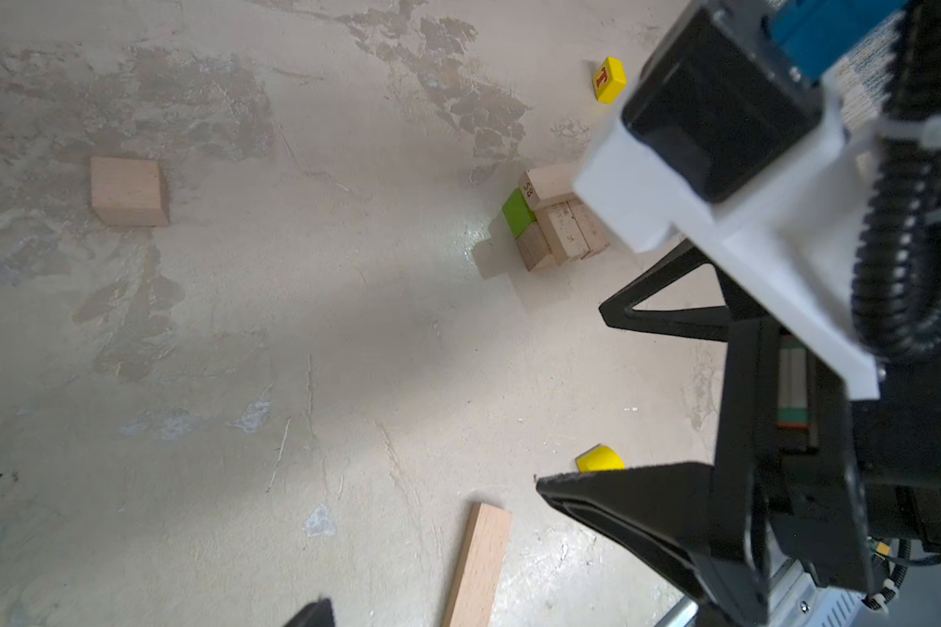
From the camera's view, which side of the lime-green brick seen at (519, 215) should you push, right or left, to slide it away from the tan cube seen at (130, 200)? left
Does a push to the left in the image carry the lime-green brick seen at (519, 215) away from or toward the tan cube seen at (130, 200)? toward
